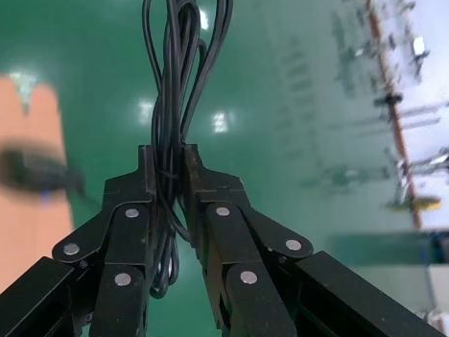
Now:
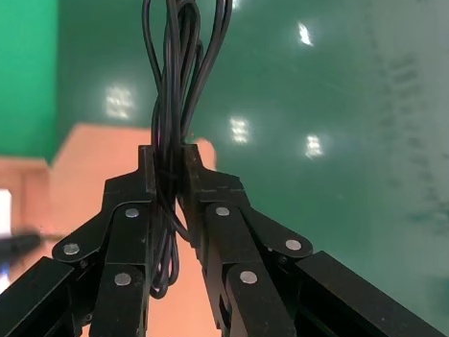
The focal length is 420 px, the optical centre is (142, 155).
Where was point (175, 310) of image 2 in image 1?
[20, 245]
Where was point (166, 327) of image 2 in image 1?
[11, 261]
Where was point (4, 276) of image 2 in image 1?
out of view
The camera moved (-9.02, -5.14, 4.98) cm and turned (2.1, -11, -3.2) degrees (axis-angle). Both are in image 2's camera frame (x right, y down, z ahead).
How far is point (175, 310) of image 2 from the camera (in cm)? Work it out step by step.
In image 1: (20, 245)
Lens distortion: small
Without the rotation = (20, 245) rotated by (-2.1, 11, 3.2) degrees = (98, 253)
Shift in x = 98 - 175 = -77 px
Pixels from centre = 98 - 142 = -44 px
Depth = (focal length × move right - pixels from centre × move ahead) / shift = (420 × (-9.02) - (-44) × 4.98) / (-77) = (-3788.4 - (-219.12)) / (-77) = -3569.28 / (-77) = 46.4 cm
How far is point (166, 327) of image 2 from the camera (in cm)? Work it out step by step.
In image 1: (11, 261)
Lens distortion: small
Without the rotation = (11, 261) rotated by (-2.1, 11, 3.2) degrees = (89, 268)
Shift in x = 89 - 166 = -77 px
Pixels from centre = 89 - 142 = -53 px
Depth = (focal length × move right - pixels from centre × move ahead) / shift = (420 × (-9.02) - (-53) × 4.98) / (-77) = (-3788.4 - (-263.94)) / (-77) = -3524.46 / (-77) = 45.8 cm
